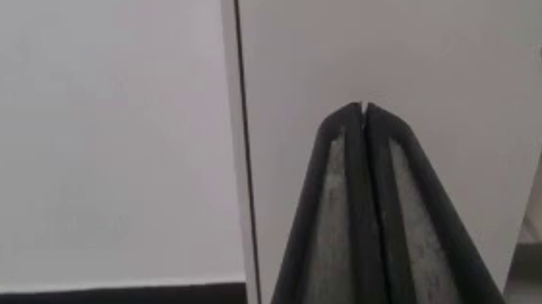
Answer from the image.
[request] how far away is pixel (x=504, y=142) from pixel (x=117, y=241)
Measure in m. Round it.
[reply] 0.72 metres
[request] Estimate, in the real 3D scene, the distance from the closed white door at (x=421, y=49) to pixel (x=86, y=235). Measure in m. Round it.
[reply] 0.74 metres
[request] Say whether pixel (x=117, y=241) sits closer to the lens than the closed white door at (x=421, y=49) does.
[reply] nope
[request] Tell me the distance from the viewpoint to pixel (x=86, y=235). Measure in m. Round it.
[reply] 1.08 metres
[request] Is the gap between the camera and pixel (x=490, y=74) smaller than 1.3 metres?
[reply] yep
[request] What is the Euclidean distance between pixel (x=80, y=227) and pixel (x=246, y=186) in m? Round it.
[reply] 0.58 metres
